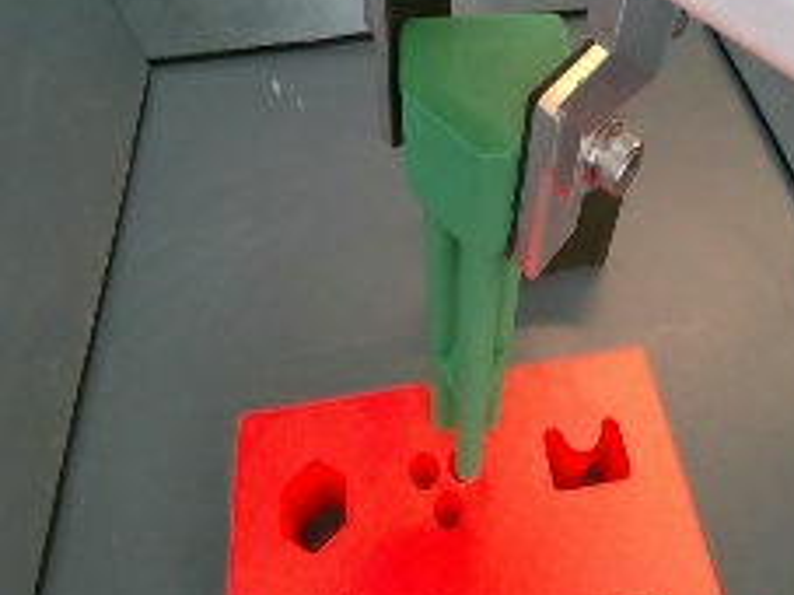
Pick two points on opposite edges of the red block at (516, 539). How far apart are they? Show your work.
True size: about 22.8 cm
Edges: (232, 539), (701, 539)
Apparent size = 701 - 232 = 469 px
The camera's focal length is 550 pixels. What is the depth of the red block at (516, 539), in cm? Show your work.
Distance = focal length * true size / apparent size = 550 * 22.8 / 469 = 26.7 cm
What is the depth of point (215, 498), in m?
0.33
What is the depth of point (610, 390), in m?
0.30
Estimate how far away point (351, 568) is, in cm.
25.9
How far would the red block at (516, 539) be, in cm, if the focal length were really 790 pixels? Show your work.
Distance = focal length * true size / apparent size = 790 * 22.8 / 469 = 38.4 cm
